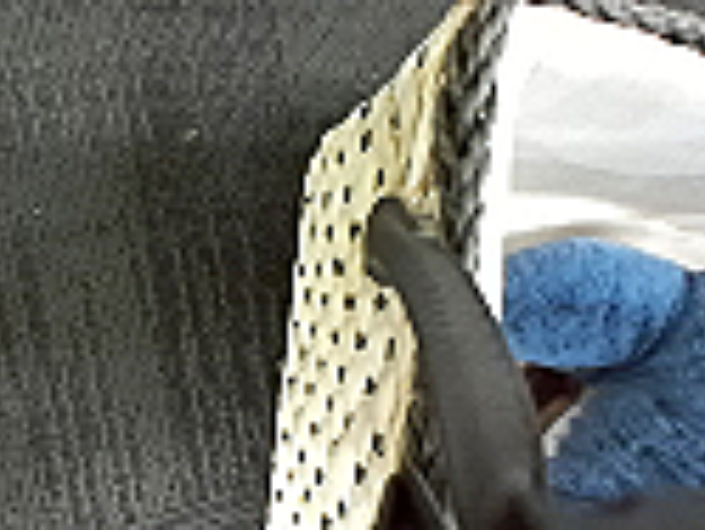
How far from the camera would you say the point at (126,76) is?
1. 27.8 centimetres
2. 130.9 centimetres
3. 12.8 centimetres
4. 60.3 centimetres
1. 27.8 centimetres
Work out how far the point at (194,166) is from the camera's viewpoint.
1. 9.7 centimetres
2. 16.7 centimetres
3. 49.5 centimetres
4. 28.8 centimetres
4. 28.8 centimetres
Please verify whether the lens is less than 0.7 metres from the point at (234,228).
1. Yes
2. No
1. Yes
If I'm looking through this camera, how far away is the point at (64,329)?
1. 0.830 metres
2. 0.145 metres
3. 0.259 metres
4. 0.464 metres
3. 0.259 metres
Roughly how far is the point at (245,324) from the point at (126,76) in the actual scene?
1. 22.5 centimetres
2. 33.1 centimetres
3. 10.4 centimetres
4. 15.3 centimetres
4. 15.3 centimetres
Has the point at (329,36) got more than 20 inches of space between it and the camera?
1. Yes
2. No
2. No
